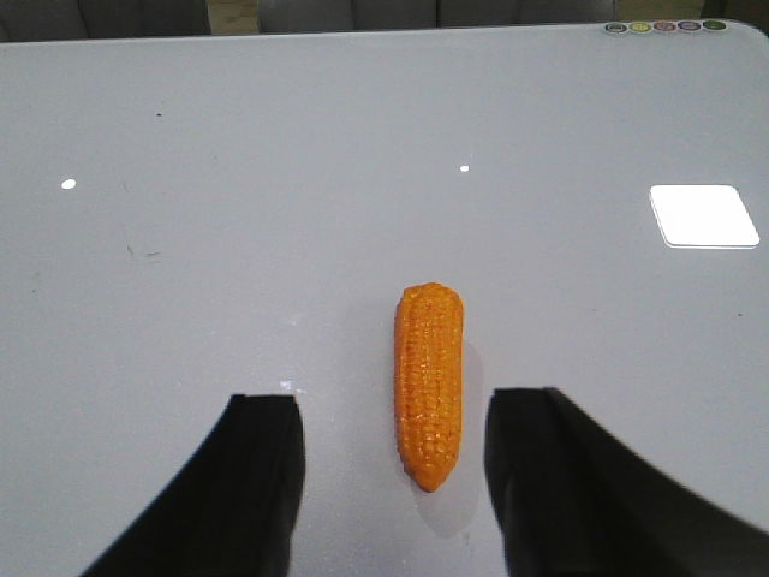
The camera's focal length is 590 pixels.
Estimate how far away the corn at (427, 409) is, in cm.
37.1
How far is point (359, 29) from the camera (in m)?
0.883
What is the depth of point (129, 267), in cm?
47.9
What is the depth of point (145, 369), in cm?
40.9
